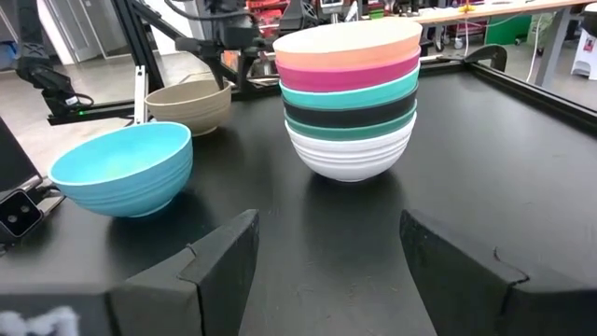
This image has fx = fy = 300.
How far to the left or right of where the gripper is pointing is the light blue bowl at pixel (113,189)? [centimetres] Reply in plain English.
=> The sideways correction needed to align the end effector with the light blue bowl at pixel (113,189) is 19.5 centimetres to the left.
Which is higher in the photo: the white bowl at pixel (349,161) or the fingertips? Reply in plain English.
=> In the photo, the white bowl at pixel (349,161) appears higher than the fingertips.
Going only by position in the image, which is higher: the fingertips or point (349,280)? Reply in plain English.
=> The fingertips are higher in the image.
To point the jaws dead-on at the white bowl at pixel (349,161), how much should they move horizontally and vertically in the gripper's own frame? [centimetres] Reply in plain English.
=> In the gripper's frame, pointing the fingers straight at the white bowl at pixel (349,161) calls for a shift of 3.8 centimetres to the right and 4.5 centimetres down.
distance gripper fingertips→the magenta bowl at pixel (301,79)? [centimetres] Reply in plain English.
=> The Euclidean distance from the gripper fingertips to the magenta bowl at pixel (301,79) is 19.1 centimetres.
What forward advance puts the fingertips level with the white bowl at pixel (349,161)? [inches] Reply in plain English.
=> Ignoring sideways offset, the white bowl at pixel (349,161) is ahead of the fingertips along the gripper's axis by 7.5 inches.
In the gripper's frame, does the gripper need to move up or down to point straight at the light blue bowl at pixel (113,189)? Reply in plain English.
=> For pointing at the light blue bowl at pixel (113,189), the required vertical shift in the tool frame is down.
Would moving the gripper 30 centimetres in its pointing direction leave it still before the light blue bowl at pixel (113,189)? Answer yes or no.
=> No.
